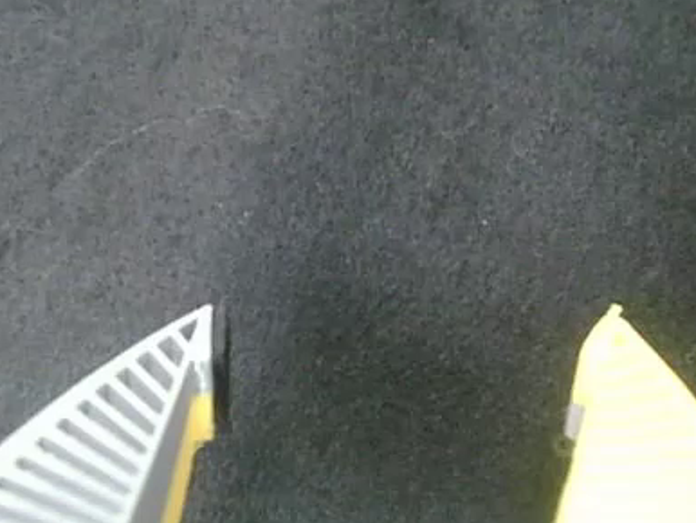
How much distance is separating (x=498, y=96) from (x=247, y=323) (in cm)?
6.5

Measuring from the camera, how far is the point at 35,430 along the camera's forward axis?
97 mm

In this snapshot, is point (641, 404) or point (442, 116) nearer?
point (641, 404)

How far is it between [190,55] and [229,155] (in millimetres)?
21

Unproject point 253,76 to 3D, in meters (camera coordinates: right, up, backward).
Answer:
(-0.018, 0.036, -0.156)

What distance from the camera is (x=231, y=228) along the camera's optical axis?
15.7 centimetres

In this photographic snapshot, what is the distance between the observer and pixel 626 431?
0.101 metres

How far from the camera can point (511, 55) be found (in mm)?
160

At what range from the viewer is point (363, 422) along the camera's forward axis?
0.160m

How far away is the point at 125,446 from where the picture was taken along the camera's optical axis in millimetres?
96

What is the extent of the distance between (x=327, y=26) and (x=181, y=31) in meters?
0.028

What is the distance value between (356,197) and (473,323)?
1.29 inches

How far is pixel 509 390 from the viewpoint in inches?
6.38

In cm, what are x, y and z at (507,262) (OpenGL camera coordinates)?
(3.0, 0.0, -16.1)

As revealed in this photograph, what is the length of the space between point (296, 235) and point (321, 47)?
0.037 meters

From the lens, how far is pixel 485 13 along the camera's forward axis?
0.159 metres

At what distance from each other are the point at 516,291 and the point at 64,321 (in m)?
0.087

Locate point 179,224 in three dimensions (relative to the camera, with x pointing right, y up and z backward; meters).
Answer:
(-0.032, 0.007, -0.156)

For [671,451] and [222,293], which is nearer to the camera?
[671,451]

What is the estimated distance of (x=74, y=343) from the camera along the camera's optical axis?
0.508 feet
